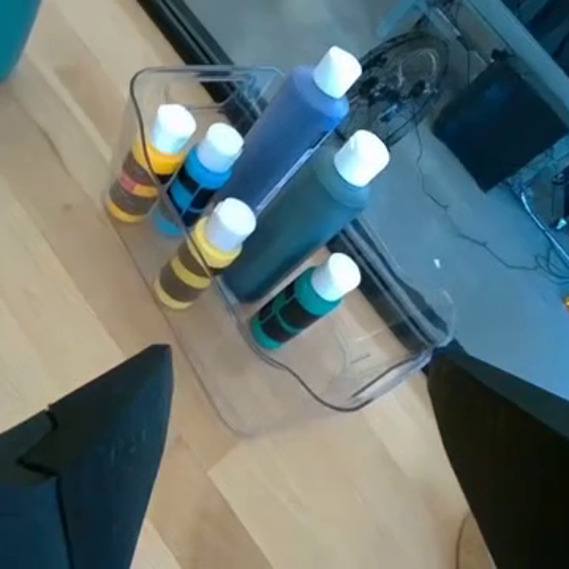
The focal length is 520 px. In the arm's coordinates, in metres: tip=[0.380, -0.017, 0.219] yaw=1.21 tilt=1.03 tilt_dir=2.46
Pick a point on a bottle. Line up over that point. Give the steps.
Bottle: pixel (321, 199)
Spot straight below the gripper: (76, 522)
Offset right in the picture ≈ 0.092 m
Offset up in the picture ≈ 0.177 m
Picture right, in the arm's axes = (cos(yaw), sin(yaw)) = (cos(1.21), sin(1.21)) = (0.353, 0.936)
Picture up, in the arm's axes = (-sin(yaw), cos(yaw)) = (-0.936, 0.353)
Move = offset right · picture right + offset up · picture up = 0.092 · (0.353, 0.936) + 0.177 · (-0.936, 0.353) = (-0.133, 0.149) m
New position = tip + move = (0.380, -0.017) + (-0.133, 0.149) = (0.247, 0.132) m
Distance to move = √((-0.133)² + 0.149²) = 0.200 m
Lined up already (within 0.02 m)? 0.200 ≥ 0.02, so no
